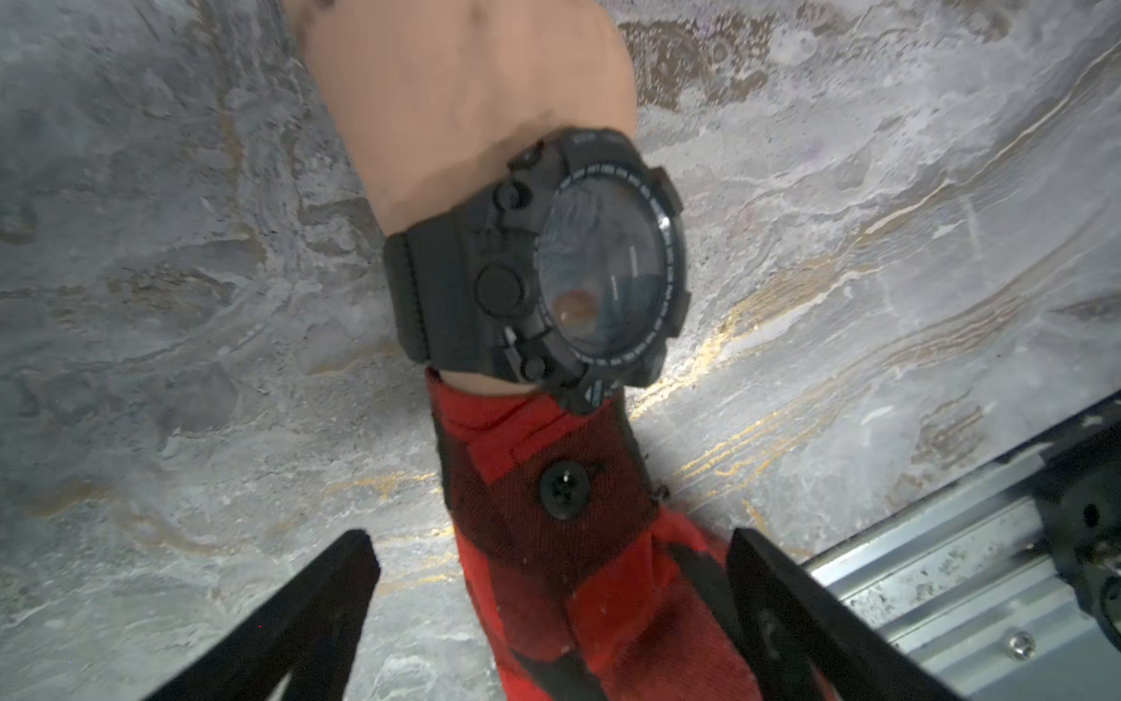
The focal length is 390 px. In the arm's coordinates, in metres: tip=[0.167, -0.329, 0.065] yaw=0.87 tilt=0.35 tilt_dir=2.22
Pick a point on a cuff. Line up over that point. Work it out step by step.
Cuff: pixel (545, 461)
Going straight down, the gripper lands at: (552, 554)
Offset right in the picture ≈ -0.001 m
Offset up in the picture ≈ 0.023 m
Picture right, in the arm's axes = (cos(yaw), sin(yaw)) = (cos(0.87), sin(0.87)) = (0.645, 0.764)
Picture up, in the arm's axes = (-sin(yaw), cos(yaw)) = (-0.764, 0.645)
Move = offset right × picture right + offset up × picture up = -0.001 × (0.645, 0.764) + 0.023 × (-0.764, 0.645) = (-0.018, 0.014) m
Target = tip + move = (0.167, -0.329) + (-0.018, 0.014) = (0.149, -0.315) m
Length of the move = √((-0.018)² + 0.014²) = 0.023 m
Lined up to begin with (within 0.02 m)? 0.023 ≥ 0.02, so no
